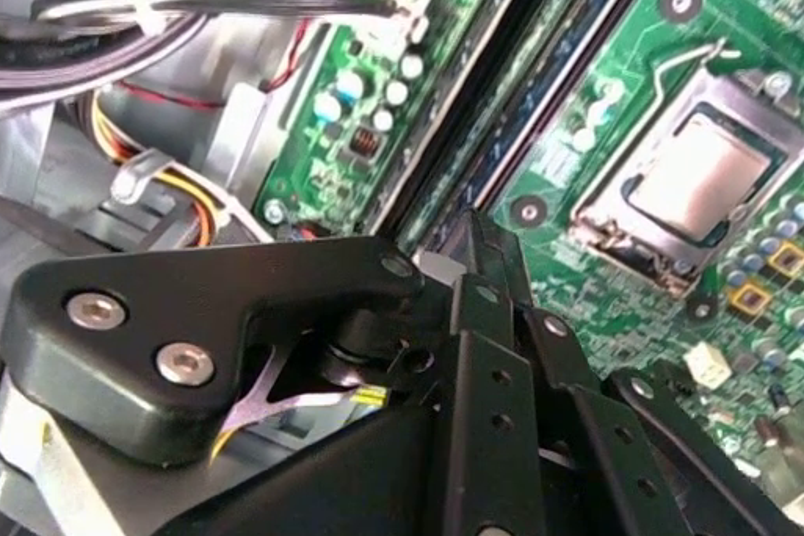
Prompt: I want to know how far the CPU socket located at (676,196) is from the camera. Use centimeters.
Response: 19.6 centimeters

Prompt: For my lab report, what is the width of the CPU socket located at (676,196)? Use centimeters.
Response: 6.7 centimeters

